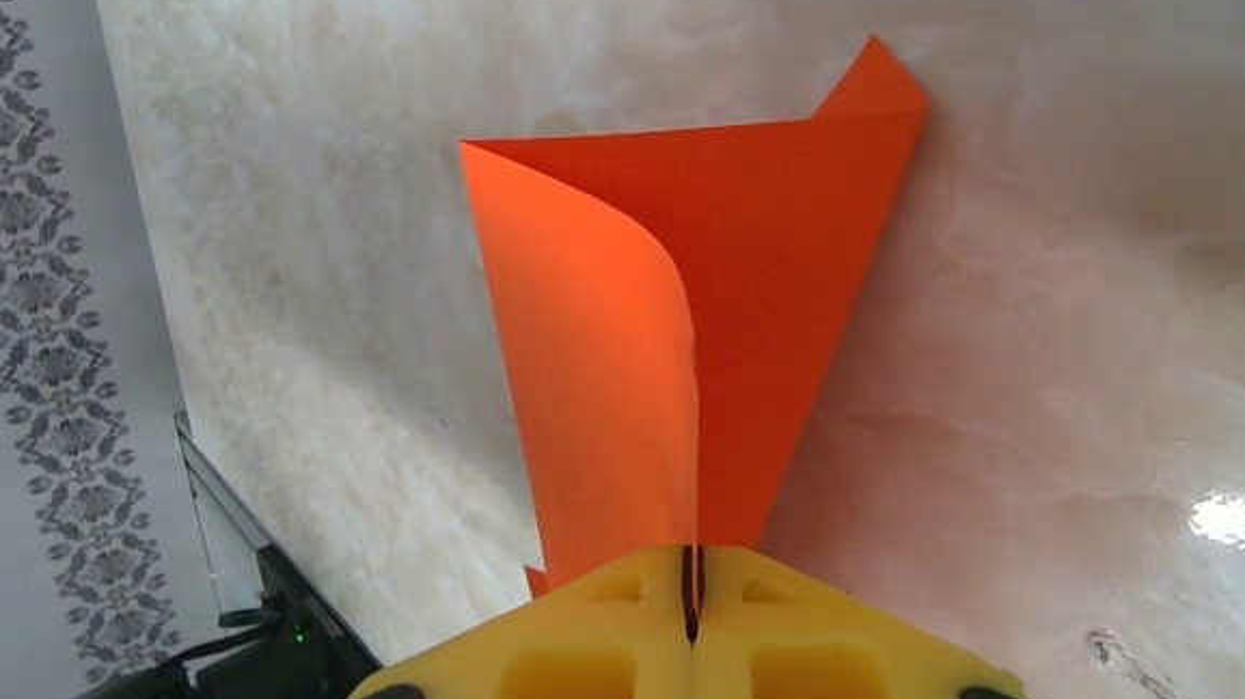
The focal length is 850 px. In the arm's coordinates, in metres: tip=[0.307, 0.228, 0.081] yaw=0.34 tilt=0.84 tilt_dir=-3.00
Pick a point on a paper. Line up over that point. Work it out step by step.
Paper: at (736, 311)
Where the gripper would land: (1011, 397)
Offset right in the image ~ -0.029 m
Offset up in the image ~ 0.016 m
Image right, in the arm's axes = (cos(yaw), sin(yaw)) = (cos(0.34), sin(0.34)) = (0.943, 0.333)
Image up, in the arm's axes = (-sin(yaw), cos(yaw)) = (-0.333, 0.943)
Move = offset right * image right + offset up * image up = -0.029 * (0.943, 0.333) + 0.016 * (-0.333, 0.943) = (-0.033, 0.005) m
New position = tip + move = (0.307, 0.228) + (-0.033, 0.005) = (0.274, 0.233) m
Length of the move = sqrt((-0.033)**2 + 0.005**2) = 0.033 m
Lined up to begin with (within 0.02 m)? 0.033 >= 0.02, so no
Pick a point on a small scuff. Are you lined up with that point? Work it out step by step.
Small scuff: at (1110, 652)
Where the gripper would land: (1011, 397)
Offset right in the image ~ 0.021 m
Offset up in the image ~ -0.038 m
Image right, in the arm's axes = (cos(yaw), sin(yaw)) = (cos(0.34), sin(0.34)) = (0.943, 0.333)
Image up, in the arm's axes = (-sin(yaw), cos(yaw)) = (-0.333, 0.943)
Move = offset right * image right + offset up * image up = 0.021 * (0.943, 0.333) + (-0.038) * (-0.333, 0.943) = (0.032, -0.029) m
New position = tip + move = (0.307, 0.228) + (0.032, -0.029) = (0.339, 0.199) m
Length of the move = sqrt(0.032**2 + (-0.029)**2) = 0.043 m
Lined up (within 0.02 m)? 0.043 >= 0.02, so no
